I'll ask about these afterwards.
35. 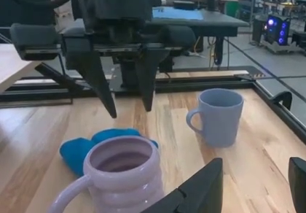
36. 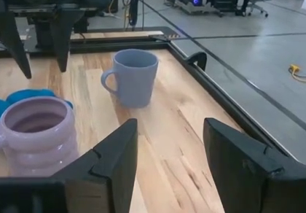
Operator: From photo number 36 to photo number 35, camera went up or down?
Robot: Up.
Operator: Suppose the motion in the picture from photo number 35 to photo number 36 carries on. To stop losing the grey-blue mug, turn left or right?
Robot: Left.
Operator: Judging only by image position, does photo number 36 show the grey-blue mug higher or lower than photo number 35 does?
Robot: Higher.
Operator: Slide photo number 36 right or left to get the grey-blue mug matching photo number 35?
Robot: Right.
